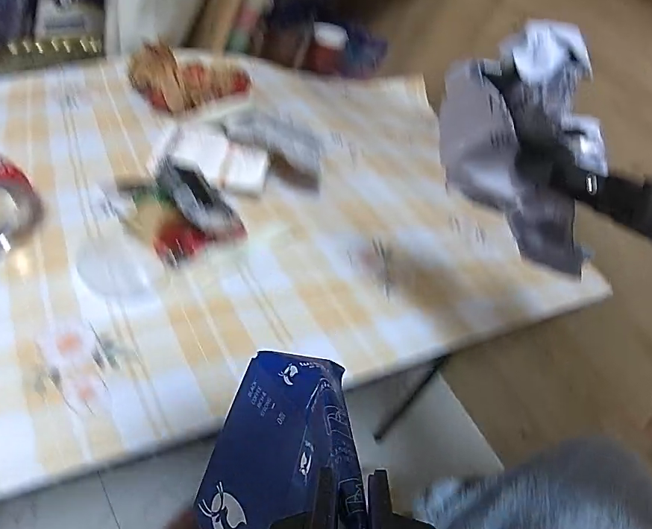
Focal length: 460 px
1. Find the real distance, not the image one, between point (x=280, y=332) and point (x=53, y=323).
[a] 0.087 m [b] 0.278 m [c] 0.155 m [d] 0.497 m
[c] 0.155 m
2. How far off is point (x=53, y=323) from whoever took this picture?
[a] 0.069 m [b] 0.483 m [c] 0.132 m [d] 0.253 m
[d] 0.253 m
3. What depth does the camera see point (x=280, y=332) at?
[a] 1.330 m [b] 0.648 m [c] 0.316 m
[c] 0.316 m
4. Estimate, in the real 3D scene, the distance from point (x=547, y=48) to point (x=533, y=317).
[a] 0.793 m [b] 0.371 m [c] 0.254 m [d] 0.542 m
[b] 0.371 m
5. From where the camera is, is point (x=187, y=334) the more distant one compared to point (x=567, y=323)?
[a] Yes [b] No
[b] No
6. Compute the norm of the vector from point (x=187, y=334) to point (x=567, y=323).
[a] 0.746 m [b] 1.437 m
[a] 0.746 m
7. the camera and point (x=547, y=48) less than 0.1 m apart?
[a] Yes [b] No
[b] No
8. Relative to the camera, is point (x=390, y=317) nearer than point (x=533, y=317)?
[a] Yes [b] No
[a] Yes
